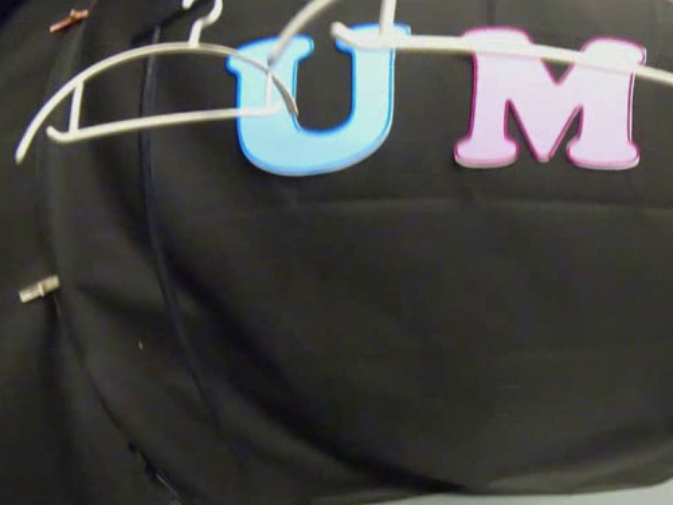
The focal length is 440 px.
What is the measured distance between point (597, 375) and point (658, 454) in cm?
39.8

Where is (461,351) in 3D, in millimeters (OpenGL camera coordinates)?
(254, -233, -838)

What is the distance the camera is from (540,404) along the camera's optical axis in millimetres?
834

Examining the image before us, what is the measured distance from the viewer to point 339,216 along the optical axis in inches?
31.55

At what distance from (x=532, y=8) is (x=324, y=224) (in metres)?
0.584

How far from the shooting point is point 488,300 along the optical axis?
79.1 cm

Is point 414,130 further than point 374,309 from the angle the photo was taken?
No

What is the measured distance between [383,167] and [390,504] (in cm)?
91.5

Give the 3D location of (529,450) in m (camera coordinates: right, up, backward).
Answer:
(0.438, -0.550, -0.858)

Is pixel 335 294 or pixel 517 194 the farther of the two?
pixel 335 294

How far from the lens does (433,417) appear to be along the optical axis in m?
0.892

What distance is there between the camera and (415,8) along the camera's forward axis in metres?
0.659

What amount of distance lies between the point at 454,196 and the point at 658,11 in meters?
0.581

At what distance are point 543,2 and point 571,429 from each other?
1078 mm

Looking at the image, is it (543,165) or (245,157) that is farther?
(245,157)

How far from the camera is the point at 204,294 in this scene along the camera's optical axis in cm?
91.9

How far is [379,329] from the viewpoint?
86.6 cm

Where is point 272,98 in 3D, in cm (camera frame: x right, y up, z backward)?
(-14.5, 31.6, -75.5)

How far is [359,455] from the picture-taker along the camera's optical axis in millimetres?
949

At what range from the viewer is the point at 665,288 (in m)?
0.700

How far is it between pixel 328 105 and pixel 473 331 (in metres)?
0.572
